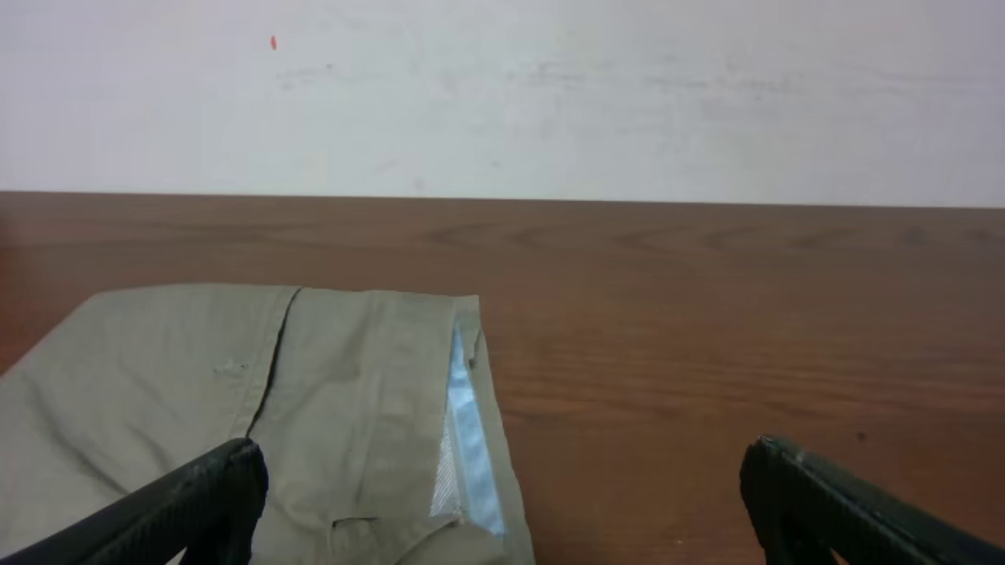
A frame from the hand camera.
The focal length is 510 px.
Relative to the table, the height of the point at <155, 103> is 4.0 in.
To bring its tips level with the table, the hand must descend 6.5 in.
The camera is 9.6 in above the table.
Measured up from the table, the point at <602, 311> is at 0.0 in.
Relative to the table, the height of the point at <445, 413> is 1.1 in.
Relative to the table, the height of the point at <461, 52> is 6.4 in.
